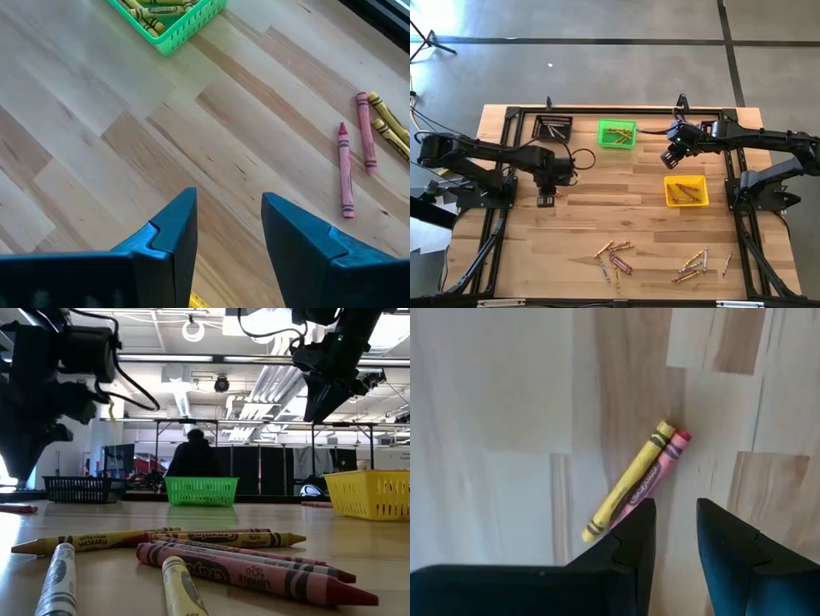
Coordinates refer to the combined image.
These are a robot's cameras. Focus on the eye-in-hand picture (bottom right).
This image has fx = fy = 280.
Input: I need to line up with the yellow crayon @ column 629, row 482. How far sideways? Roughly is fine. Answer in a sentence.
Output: The horizontal offset in the image from the tool tip to the yellow crayon @ column 629, row 482 is 1 inch left.
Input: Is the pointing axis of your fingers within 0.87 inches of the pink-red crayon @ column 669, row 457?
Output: Yes.
